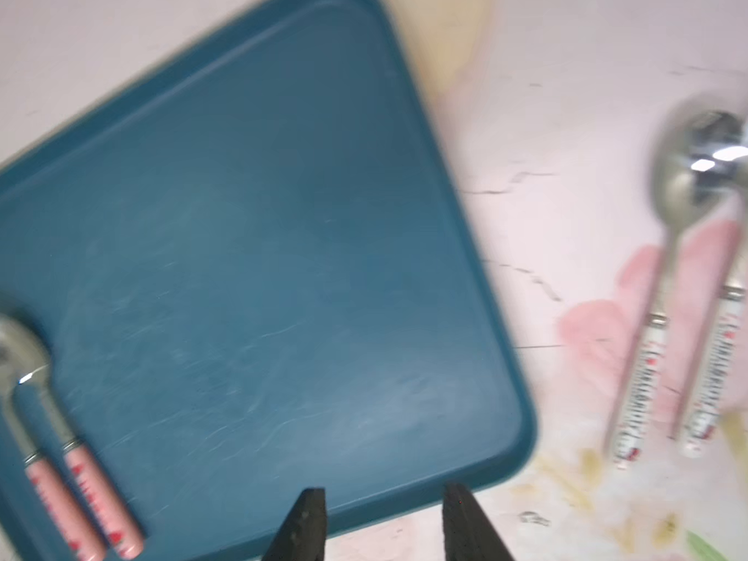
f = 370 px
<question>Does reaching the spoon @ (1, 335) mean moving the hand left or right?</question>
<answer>Easy: left.</answer>
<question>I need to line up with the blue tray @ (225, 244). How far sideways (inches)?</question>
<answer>Best guess: 3.7 inches to the left.</answer>
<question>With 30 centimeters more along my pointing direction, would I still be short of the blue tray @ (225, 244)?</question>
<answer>no</answer>
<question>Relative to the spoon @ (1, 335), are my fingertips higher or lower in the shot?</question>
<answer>The fingertips are lower in the shot.</answer>
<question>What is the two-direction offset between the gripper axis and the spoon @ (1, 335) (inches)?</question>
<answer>Shift 9.5 inches to the left and 1.5 inches down.</answer>
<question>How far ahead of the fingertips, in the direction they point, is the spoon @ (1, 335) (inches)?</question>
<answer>Still 5.3 inches.</answer>
